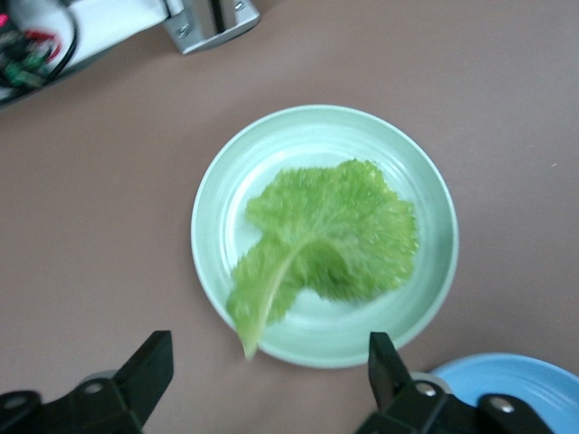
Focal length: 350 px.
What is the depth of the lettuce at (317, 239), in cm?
26.5
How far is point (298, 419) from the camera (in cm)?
24.9
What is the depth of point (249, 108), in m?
0.31
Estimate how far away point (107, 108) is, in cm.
30.5
